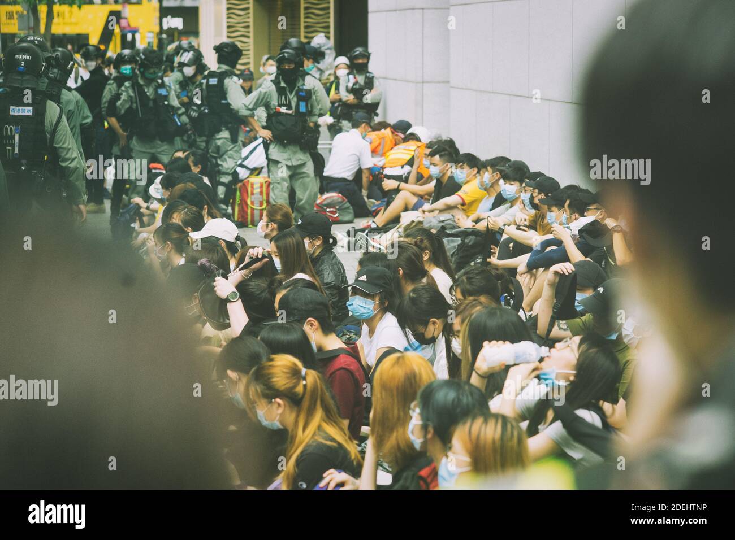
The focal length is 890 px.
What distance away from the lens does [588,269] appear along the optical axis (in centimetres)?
554

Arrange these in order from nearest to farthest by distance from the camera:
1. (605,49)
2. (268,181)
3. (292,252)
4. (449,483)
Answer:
(605,49), (449,483), (292,252), (268,181)

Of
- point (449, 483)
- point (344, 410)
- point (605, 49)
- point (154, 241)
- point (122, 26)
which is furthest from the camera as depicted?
point (122, 26)

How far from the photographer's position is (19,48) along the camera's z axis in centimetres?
771

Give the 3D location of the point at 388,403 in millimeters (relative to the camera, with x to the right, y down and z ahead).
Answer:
(90, 567, 3758)

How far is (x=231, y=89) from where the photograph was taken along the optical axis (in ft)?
42.6

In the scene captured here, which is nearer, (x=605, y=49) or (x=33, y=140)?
(x=605, y=49)

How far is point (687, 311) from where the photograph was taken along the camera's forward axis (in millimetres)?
594

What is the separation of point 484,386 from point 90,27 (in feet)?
104

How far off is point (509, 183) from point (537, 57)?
183cm

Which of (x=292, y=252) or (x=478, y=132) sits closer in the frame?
(x=292, y=252)

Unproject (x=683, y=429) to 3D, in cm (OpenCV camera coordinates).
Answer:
(25, 13, 71)

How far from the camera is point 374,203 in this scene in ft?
41.6

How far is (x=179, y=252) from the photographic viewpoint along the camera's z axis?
6.75 m

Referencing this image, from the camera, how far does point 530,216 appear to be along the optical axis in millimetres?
7488

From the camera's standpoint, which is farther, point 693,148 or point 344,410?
point 344,410

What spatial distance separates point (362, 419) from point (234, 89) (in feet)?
30.2

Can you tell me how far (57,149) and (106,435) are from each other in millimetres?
4553

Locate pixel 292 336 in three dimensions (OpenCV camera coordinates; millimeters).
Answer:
(-372, 333, 4402)

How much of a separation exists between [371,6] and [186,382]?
16248mm

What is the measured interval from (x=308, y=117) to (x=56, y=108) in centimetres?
410

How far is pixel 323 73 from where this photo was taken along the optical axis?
21.7m

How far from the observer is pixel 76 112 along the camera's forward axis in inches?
445
